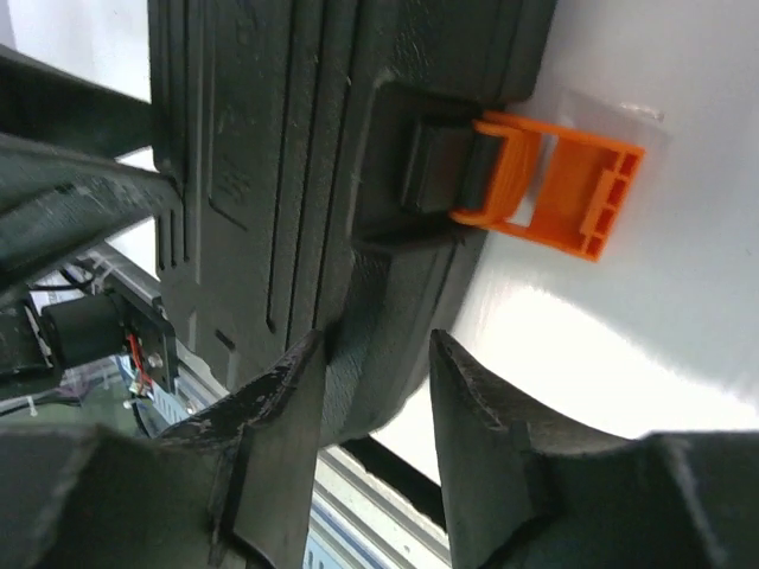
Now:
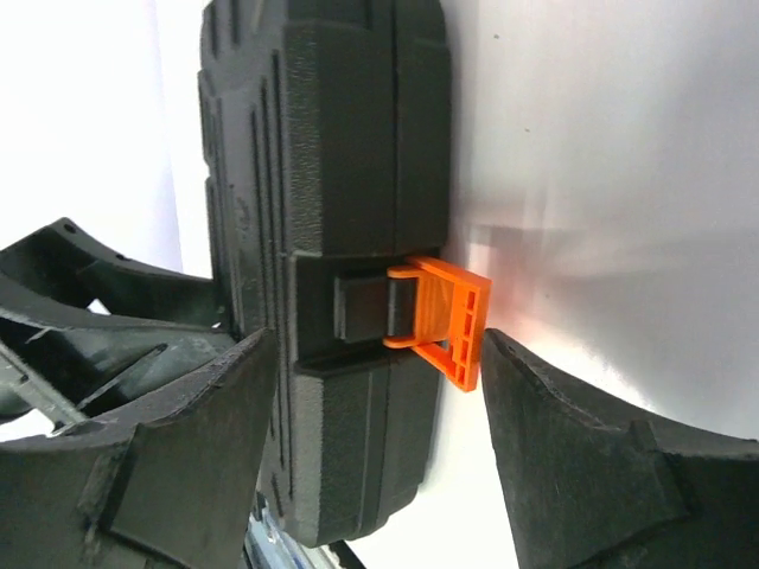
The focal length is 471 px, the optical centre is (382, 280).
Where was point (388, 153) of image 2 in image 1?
out of view
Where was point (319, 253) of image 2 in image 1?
moved
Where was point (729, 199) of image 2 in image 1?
out of view
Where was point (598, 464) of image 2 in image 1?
on the gripper
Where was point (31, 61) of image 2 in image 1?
out of view
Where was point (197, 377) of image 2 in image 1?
on the gripper
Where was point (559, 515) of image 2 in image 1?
on the gripper
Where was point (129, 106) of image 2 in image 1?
out of view
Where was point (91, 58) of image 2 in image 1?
out of view
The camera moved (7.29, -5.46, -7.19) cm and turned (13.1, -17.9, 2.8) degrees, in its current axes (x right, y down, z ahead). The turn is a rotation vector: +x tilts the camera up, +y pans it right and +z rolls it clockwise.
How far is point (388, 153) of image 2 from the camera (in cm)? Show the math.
Same point in image 1: out of view, so can't triangulate
Depth ≈ 16.3 cm
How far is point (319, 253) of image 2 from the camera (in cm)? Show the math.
Same point in image 1: it moved, so can't triangulate
Depth ≈ 16.1 cm
